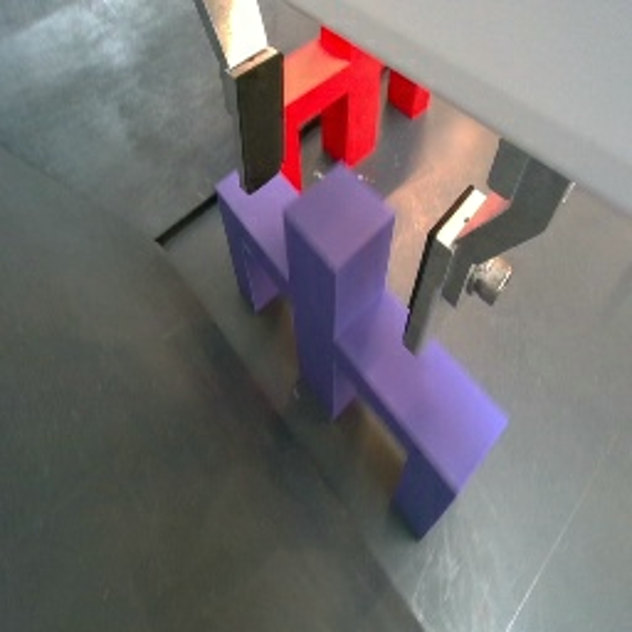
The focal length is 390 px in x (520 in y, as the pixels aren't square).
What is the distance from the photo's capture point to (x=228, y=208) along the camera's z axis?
198 millimetres

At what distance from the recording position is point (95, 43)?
0.247m

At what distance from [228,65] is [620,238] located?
0.277 meters

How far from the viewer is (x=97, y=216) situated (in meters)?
0.238

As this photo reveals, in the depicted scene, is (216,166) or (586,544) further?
(216,166)

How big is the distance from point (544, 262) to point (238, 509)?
22.8cm

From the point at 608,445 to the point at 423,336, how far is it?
0.146 meters

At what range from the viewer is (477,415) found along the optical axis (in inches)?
5.63

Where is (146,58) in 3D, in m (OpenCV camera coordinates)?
(-0.109, -0.133, 0.259)

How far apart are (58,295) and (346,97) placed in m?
0.194

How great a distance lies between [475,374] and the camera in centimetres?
22.4

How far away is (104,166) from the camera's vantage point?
0.828 feet

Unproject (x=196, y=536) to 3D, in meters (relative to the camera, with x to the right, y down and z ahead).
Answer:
(-0.037, 0.055, 0.128)

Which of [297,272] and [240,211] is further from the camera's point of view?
[240,211]

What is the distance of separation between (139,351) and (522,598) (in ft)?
0.638

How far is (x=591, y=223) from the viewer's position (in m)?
0.268

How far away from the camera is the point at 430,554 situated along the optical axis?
0.608 ft

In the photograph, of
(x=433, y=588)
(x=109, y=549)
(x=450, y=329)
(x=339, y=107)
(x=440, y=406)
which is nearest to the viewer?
(x=109, y=549)

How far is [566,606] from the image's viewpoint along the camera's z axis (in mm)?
174

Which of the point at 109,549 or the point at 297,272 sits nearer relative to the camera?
the point at 109,549

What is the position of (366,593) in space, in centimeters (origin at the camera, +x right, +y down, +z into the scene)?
(2.4, 8.5, 15.8)

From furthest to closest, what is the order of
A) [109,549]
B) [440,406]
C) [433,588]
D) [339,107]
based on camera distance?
[339,107], [433,588], [440,406], [109,549]

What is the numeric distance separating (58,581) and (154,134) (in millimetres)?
226
